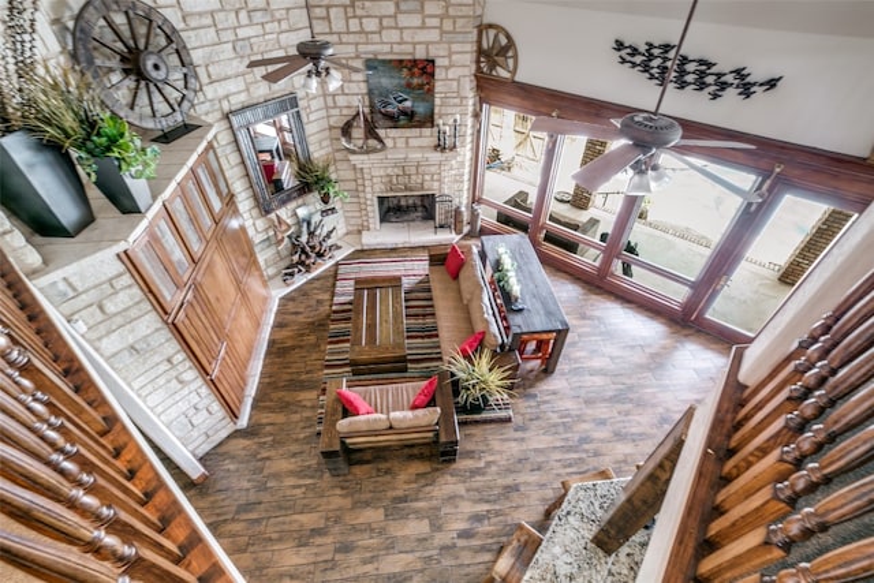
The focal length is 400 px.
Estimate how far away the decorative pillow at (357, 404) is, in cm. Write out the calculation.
Edges: (339, 389), (365, 415)
Actual span: about 32.3 cm
Apparent span = sqrt((365 - 339)^2 + (415 - 389)^2) = 37 px
Depth = focal length * actual span / apparent span = 400 * 32.3 / 37 = 349.2 cm
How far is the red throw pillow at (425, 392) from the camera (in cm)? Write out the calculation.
Edges: (436, 376), (414, 409)
Actual span: about 35.7 cm
Apparent span = sqrt((436 - 414)^2 + (409 - 376)^2) = 40 px
Depth = focal length * actual span / apparent span = 400 * 35.7 / 40 = 357.0 cm
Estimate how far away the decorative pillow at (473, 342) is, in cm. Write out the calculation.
Edges: (460, 354), (485, 332)
Actual span: about 33.1 cm
Apparent span = sqrt((485 - 460)^2 + (354 - 332)^2) = 33 px
Depth = focal length * actual span / apparent span = 400 * 33.1 / 33 = 401.2 cm
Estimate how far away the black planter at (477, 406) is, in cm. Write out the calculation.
Edges: (460, 409), (490, 402)
Actual span: about 32.0 cm
Apparent span = sqrt((490 - 460)^2 + (409 - 402)^2) = 31 px
Depth = focal length * actual span / apparent span = 400 * 32.0 / 31 = 412.9 cm
